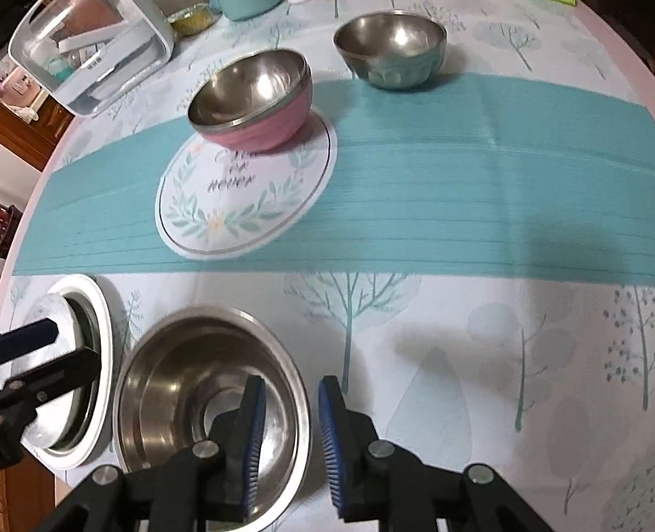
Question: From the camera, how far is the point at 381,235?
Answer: 0.240 m

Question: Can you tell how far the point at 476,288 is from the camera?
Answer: 0.206 m

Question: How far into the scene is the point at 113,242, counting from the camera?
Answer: 0.322 m

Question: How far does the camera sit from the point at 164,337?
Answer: 0.202 m

